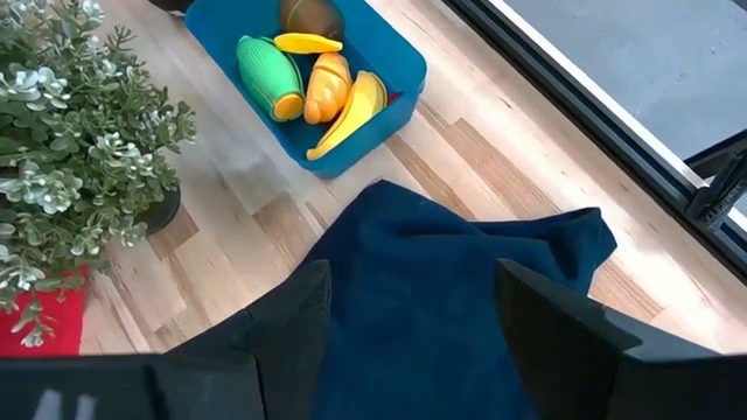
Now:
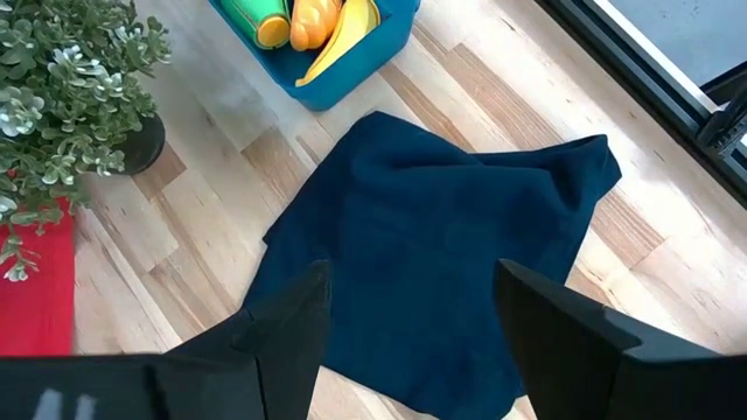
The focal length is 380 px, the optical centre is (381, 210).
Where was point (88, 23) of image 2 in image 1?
[125, 108]
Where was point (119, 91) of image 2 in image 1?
[149, 170]
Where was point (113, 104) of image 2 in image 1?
[142, 180]
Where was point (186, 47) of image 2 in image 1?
[205, 116]
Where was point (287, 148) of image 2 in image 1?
[297, 213]
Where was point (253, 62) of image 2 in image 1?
[268, 133]
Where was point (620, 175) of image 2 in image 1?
[615, 245]
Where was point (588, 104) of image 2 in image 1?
[582, 177]
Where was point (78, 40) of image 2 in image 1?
[117, 124]
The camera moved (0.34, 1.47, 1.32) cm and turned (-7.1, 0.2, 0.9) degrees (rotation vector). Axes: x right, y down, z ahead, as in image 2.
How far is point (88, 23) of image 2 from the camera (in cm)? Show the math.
In image 1: (125, 108)
Lens distortion: small
Without the rotation = (125, 108) rotated by (7.1, -0.2, -0.9) degrees = (110, 60)
Parallax in y = 60 − 23 = 37 px
Pixels from centre = 60 − 210 = -150 px
Depth = (focal length × move down − pixels from centre × move ahead) / parallax = (380 × 1.47 − (-150) × 1.32) / 37 = (558.6 − (-198)) / 37 = 756.6 / 37 = 20.4 cm
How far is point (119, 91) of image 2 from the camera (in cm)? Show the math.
In image 1: (149, 170)
Lens distortion: small
Without the rotation = (149, 170) rotated by (7.1, -0.2, -0.9) degrees = (141, 125)
Parallax in y = 125 − 91 = 34 px
Pixels from centre = 125 − 210 = -85 px
Depth = (focal length × move down − pixels from centre × move ahead) / parallax = (380 × 1.47 − (-85) × 1.32) / 34 = (558.6 − (-112.2)) / 34 = 670.8 / 34 = 19.7 cm
